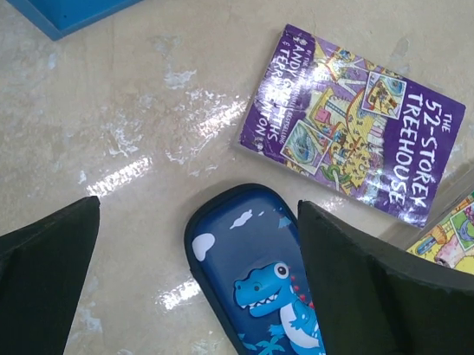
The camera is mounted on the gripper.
> What is the Euclidean distance between the thing at (461, 238) and the purple Treehouse book at (357, 138)? Tell me briefly.
They're about 14 centimetres apart.
> How long does the purple Treehouse book at (357, 138) measure from end to end? Tell me briefly.
It's 20 centimetres long.
> how wide would u say the purple Treehouse book at (357, 138) is
Tell me briefly.
Maybe 13 centimetres.
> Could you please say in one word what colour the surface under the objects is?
Beige
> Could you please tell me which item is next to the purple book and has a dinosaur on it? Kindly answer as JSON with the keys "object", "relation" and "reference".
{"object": "dark blue dinosaur case", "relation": "next to", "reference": "purple book"}
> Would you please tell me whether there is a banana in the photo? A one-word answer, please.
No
